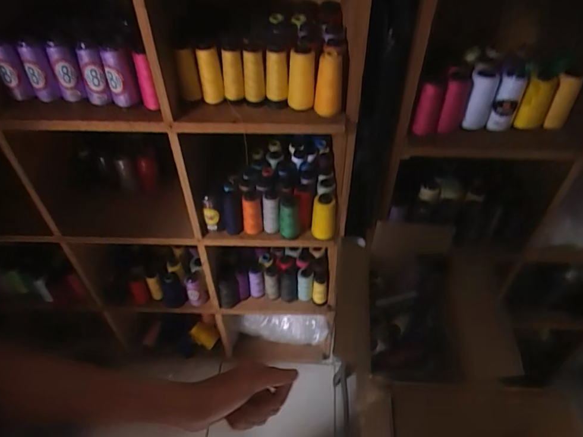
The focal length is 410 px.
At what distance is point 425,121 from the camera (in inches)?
30.19

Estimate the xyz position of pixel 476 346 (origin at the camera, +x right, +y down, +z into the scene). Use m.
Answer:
(0.378, 0.262, 0.837)

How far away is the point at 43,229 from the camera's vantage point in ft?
3.139

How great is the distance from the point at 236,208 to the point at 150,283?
0.402 m

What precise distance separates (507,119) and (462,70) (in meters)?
0.134

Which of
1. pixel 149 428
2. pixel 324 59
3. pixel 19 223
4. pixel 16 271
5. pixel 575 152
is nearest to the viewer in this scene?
pixel 324 59

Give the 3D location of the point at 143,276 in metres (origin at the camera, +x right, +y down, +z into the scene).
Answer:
(-0.415, 0.162, 1.144)

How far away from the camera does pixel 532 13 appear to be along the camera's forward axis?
780 millimetres

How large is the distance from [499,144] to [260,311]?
772mm

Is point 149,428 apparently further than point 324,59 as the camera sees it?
Yes

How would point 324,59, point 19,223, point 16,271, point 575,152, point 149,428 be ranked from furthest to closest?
1. point 16,271
2. point 19,223
3. point 149,428
4. point 575,152
5. point 324,59

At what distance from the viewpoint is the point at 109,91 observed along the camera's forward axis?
750 millimetres

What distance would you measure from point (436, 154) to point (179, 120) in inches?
19.28

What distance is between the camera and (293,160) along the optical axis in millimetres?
1012

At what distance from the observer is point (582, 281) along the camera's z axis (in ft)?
3.712

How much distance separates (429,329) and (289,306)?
442mm

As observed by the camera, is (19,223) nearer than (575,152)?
No

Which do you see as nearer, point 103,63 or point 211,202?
point 103,63

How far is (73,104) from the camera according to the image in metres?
0.782

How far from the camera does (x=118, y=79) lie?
72.3 centimetres

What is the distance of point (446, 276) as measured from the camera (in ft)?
2.980

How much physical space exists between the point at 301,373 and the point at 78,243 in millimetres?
902

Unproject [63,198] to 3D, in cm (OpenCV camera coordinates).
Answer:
(-54.8, -4.8, 97.8)
